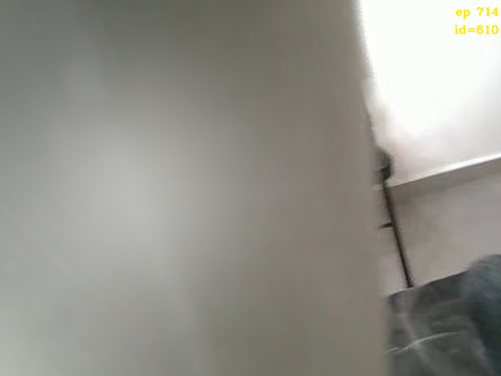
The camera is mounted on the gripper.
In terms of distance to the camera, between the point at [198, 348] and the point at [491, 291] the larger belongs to the point at [491, 291].
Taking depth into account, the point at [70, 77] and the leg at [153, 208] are 12 mm apart.
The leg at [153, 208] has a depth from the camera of 39 mm.
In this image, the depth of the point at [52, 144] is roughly 38 mm.
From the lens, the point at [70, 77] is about 36 mm away.
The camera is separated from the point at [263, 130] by 38 mm.
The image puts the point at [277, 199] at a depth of 40 mm.
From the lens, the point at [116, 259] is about 40 mm away.
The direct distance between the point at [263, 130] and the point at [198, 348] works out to 21 mm.
